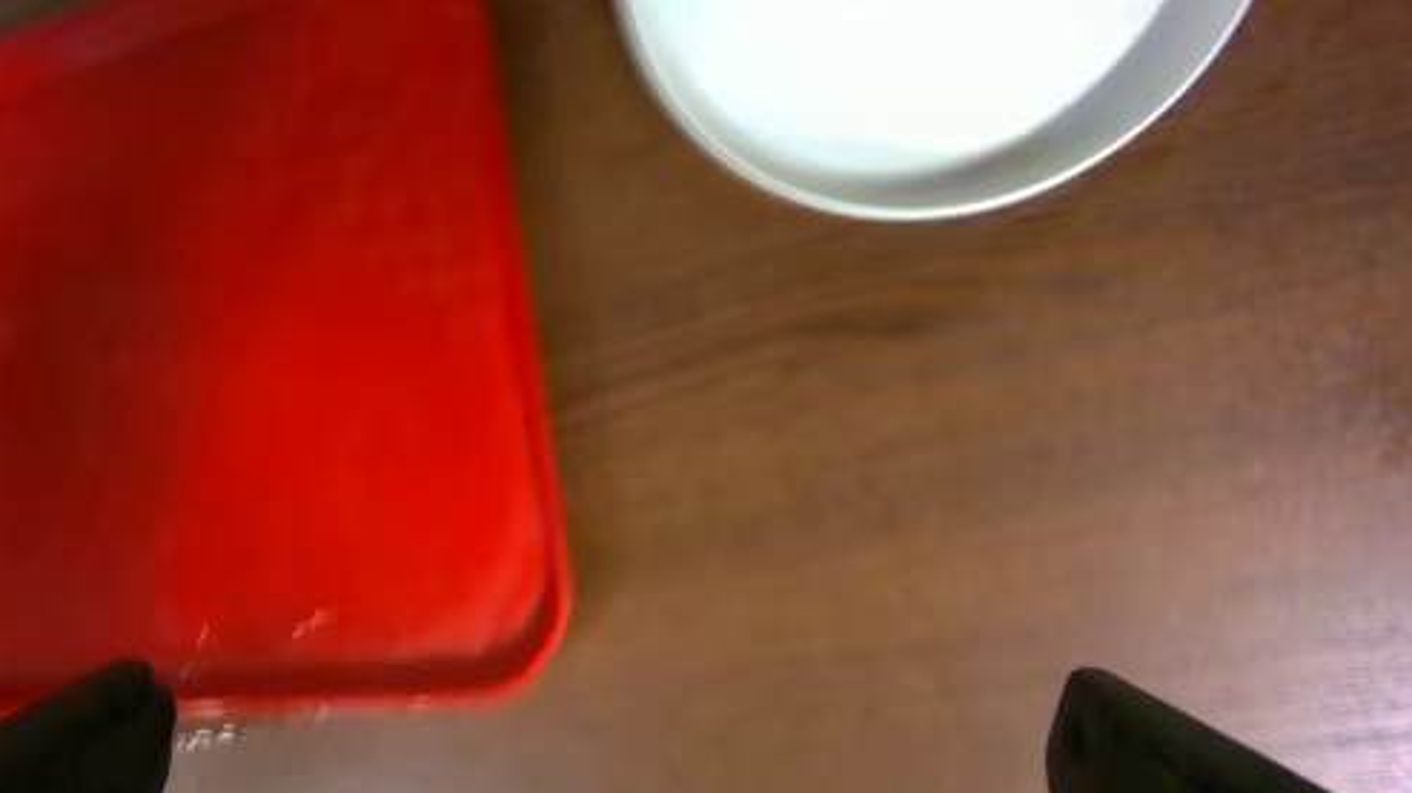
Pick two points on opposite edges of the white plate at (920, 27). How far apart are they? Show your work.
True size ≈ 17.5 cm
Opposite edges: (628, 40), (1227, 40)
Size in pixels = 1227 - 628 = 599 px
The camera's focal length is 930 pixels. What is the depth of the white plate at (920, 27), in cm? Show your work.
Depth = focal length × true size / size in pixels = 930 × 17.5 / 599 = 27.2 cm
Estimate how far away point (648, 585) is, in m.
0.340
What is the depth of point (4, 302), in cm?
43.7
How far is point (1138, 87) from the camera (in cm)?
27.5
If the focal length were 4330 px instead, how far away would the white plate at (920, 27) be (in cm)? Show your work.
Depth = focal length × true size / size in pixels = 4330 × 17.5 / 599 = 126.5 cm
